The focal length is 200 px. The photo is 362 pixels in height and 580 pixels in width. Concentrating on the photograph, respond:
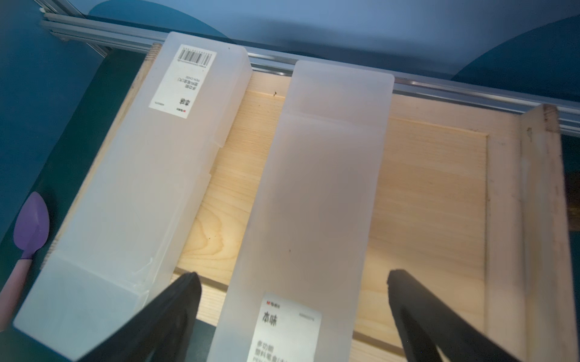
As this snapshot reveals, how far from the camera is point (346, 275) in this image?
0.116m

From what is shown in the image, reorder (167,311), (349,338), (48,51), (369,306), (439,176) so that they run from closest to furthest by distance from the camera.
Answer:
(167,311)
(349,338)
(369,306)
(439,176)
(48,51)

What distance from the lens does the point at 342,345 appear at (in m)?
0.108

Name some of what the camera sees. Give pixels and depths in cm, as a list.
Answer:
- frosted case (323, 188): 13.2 cm

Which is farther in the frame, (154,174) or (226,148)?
(226,148)

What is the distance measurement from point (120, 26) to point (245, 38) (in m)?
0.260

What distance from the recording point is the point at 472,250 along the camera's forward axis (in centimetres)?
13.7

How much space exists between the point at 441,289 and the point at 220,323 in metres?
0.140

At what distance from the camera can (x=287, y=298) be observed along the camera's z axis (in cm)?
11.6

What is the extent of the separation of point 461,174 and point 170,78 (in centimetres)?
23.3

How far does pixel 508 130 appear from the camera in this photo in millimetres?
155

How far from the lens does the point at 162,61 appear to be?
16.5 cm

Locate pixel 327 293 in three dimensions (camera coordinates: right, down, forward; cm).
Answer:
(2.2, 6.3, 11.4)

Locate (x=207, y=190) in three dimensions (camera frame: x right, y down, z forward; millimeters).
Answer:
(-65, 12, 161)

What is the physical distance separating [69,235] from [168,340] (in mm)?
117

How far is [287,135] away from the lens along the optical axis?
144mm

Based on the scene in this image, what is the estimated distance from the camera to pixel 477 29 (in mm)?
255

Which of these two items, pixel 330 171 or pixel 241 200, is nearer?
pixel 330 171
